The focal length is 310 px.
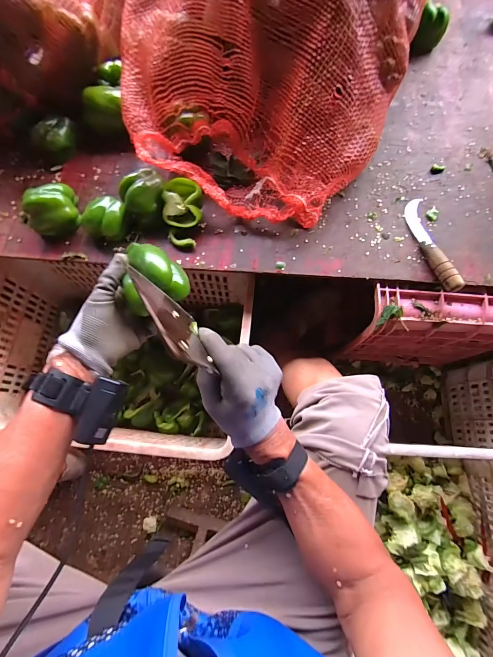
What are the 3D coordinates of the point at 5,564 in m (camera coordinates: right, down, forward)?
(-0.212, 0.207, 0.274)

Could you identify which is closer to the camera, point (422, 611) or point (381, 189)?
point (422, 611)

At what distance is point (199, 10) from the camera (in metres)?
0.438

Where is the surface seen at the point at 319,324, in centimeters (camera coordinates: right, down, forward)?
(19.9, -1.1, 85.0)

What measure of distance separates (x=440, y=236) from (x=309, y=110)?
1.002ft

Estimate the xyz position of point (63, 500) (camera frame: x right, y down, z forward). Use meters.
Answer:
(-0.433, 0.408, 0.740)

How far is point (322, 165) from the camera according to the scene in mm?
492

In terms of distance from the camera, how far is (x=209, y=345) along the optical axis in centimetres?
30.0

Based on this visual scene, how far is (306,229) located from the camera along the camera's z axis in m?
0.554

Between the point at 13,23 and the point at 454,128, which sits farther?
the point at 454,128

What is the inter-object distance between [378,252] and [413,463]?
0.451 metres

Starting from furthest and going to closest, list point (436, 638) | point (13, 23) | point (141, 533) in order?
point (141, 533), point (13, 23), point (436, 638)

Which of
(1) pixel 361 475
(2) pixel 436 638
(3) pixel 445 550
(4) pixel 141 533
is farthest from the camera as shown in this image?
(4) pixel 141 533

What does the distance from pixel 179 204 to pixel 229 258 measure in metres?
0.123

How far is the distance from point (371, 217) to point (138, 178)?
0.412 meters

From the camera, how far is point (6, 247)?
55.1 cm

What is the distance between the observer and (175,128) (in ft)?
1.780

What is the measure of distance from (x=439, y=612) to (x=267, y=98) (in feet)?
3.236

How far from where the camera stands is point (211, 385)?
0.315 metres

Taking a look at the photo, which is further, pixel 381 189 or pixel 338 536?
pixel 381 189

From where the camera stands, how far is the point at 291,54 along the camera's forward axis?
0.488 meters

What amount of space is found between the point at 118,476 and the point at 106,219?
23.52 inches

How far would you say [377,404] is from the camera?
1.373 feet
